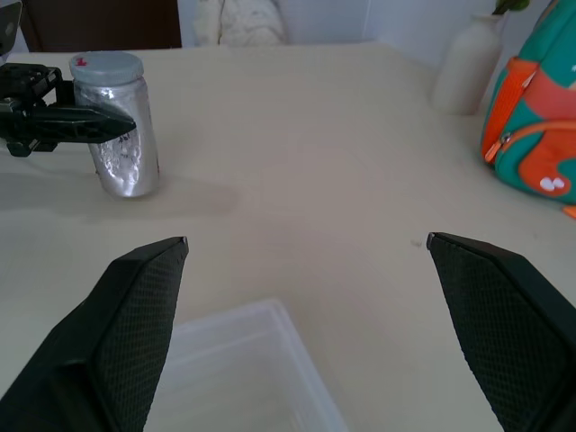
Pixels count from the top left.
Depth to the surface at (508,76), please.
Roughly 39cm.

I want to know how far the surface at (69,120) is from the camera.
It's 27cm away.

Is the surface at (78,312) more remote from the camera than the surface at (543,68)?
No.

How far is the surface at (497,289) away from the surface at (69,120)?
They're about 30cm apart.

